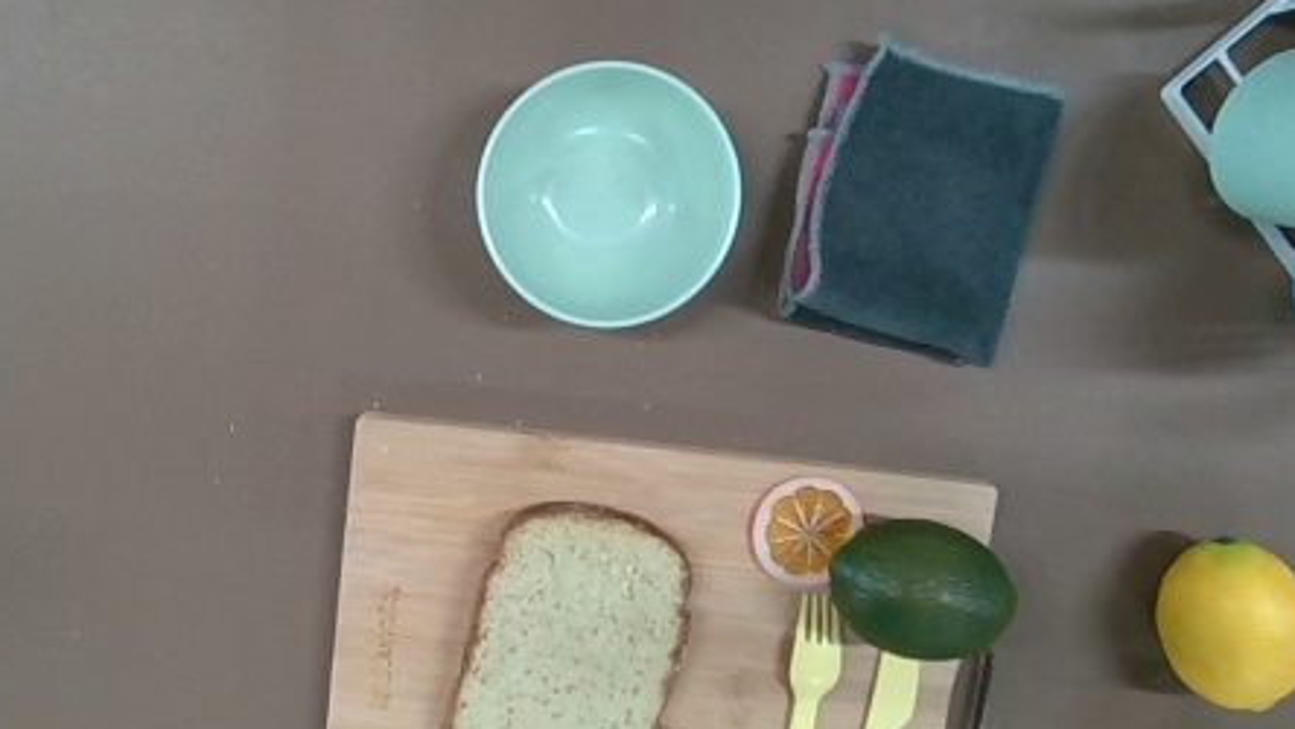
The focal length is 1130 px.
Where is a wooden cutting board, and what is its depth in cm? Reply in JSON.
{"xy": [438, 485], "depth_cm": 57.2}
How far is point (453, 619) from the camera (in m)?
0.58
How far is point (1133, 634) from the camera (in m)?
0.60
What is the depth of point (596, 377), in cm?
57.8
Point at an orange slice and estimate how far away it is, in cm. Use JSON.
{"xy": [809, 514], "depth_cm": 56.9}
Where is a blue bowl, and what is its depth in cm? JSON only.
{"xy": [608, 190], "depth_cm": 55.1}
